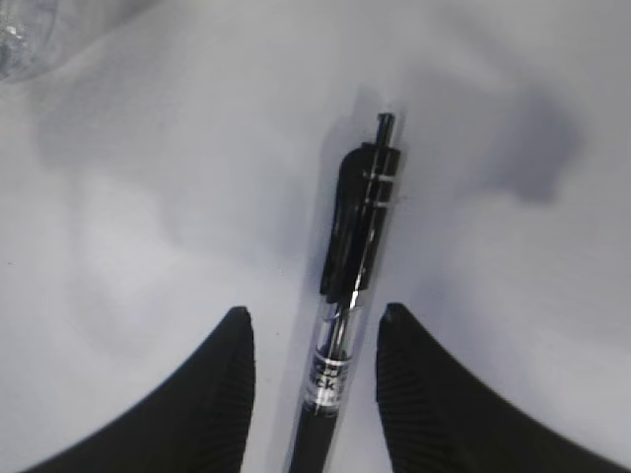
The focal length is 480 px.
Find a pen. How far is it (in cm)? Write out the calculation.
Position in the image: (369, 169)
Edge pixels: (320, 288), (364, 298)
Span in pixels = sqrt((364 - 320)**2 + (298 - 288)**2) = 45 px
Physical span ~ 1.3 cm
Depth = focal length * physical span / span in pixels = 480 * 1.3 / 45 = 13.9 cm
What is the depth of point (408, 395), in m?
0.090
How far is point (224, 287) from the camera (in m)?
0.157
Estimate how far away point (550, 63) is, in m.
0.131
